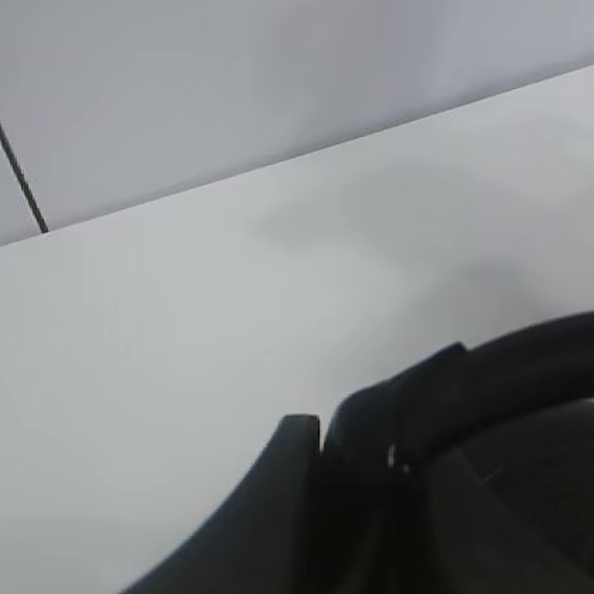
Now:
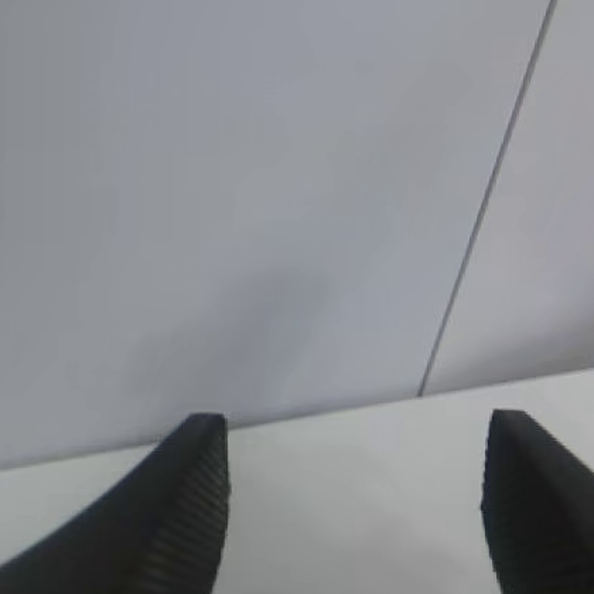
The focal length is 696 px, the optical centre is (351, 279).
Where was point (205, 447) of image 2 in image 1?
on the gripper
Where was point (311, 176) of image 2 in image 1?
out of view
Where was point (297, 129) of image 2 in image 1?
out of view
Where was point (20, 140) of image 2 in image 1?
out of view
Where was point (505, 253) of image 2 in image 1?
out of view
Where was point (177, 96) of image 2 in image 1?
out of view
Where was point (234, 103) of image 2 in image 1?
out of view
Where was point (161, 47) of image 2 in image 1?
out of view
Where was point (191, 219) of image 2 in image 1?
out of view
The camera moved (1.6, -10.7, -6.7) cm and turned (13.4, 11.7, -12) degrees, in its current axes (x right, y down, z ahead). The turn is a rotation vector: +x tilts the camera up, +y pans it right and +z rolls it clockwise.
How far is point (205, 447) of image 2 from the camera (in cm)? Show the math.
Match in image 1: it moves with the camera, so can't triangulate
Estimated depth ≈ 10.3 cm
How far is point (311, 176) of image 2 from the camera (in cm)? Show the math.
Match in image 1: out of view, so can't triangulate
Estimated depth ≈ 44.6 cm
